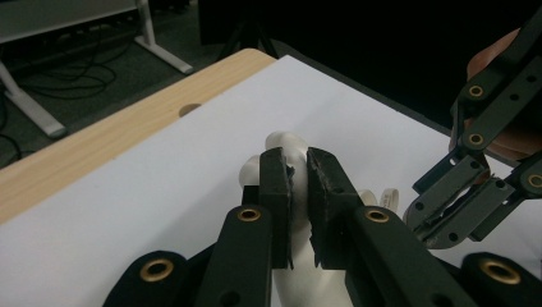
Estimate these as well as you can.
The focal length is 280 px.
Please identify which of the fabric located at (x=299, y=193) and the spot at (x=237, y=230) is nearest the camera.
=> the spot at (x=237, y=230)
Is the spot at (x=251, y=58) nearer than 390 mm to the camera or not? Answer yes or no.
=> no
When you look at this photo, can you tell me which of the two, the spot at (x=110, y=44) or the spot at (x=359, y=172), is positioned farther away from the camera that took it?
=> the spot at (x=110, y=44)
